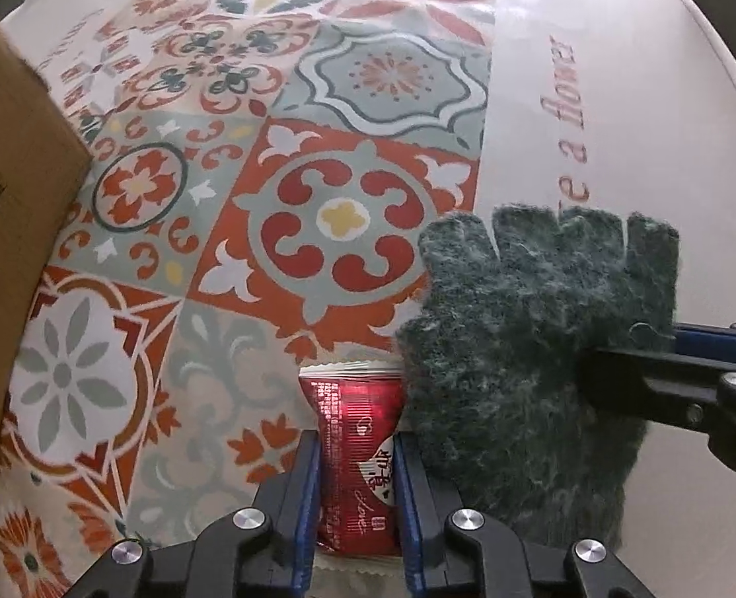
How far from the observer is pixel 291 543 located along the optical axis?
0.07 metres

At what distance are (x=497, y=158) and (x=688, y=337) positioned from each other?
4.42 inches

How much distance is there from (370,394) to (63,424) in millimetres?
129

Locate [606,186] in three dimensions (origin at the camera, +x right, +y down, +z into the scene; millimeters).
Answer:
(117, -58, 170)

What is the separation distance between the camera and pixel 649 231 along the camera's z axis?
9.9cm

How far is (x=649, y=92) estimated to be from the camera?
20.2cm

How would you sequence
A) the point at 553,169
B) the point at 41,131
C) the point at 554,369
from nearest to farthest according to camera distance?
1. the point at 554,369
2. the point at 41,131
3. the point at 553,169

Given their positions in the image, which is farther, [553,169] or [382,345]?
[553,169]

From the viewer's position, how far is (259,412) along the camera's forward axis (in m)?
0.13

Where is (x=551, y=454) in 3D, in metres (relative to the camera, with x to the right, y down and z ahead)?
(0.050, 0.041, 0.096)

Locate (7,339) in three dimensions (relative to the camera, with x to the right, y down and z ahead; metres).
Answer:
(-0.160, 0.013, 0.127)

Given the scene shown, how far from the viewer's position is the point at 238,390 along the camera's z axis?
13.5 cm

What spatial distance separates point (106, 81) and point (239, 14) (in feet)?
0.31

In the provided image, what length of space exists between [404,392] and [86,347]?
12.9 cm

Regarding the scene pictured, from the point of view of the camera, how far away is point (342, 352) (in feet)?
0.46

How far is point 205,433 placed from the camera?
0.13 m

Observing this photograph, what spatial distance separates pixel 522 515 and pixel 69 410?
170 mm

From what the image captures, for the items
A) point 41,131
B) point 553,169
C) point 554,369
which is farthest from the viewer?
point 553,169

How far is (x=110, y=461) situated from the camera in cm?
12.4

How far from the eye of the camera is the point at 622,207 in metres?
0.17

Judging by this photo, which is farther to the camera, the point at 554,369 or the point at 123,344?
the point at 123,344

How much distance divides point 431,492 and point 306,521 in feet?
0.10

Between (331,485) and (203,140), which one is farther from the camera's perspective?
(203,140)
